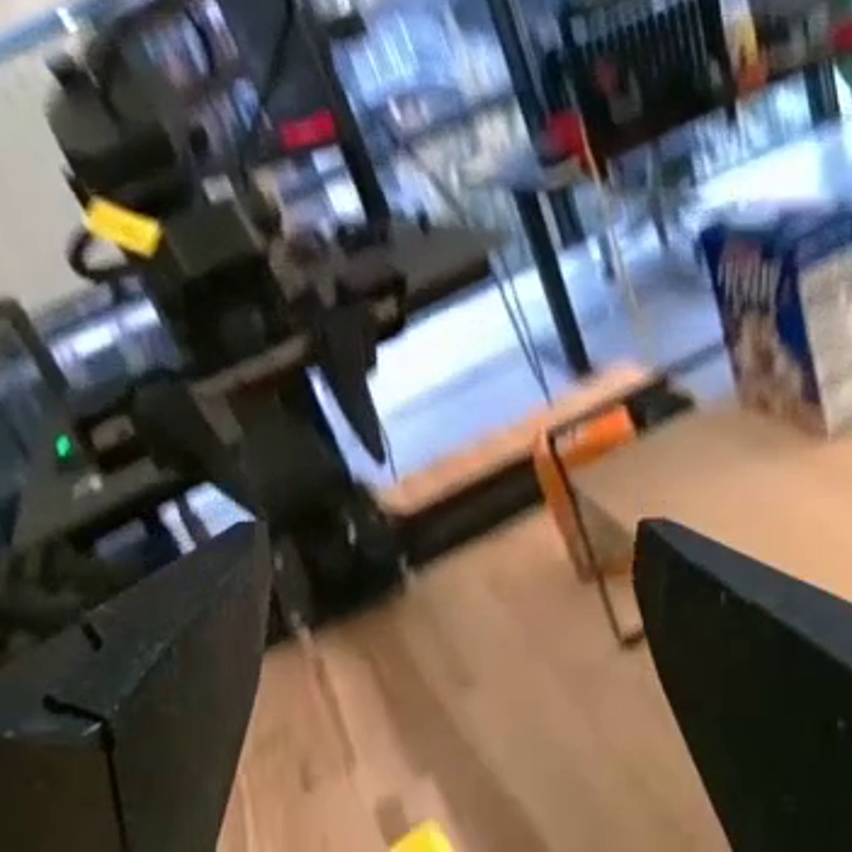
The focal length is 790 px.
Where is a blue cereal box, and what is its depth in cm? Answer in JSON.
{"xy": [785, 253], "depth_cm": 39.3}
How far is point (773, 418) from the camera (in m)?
0.464
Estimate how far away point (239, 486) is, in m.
0.364
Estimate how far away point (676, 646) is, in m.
0.092
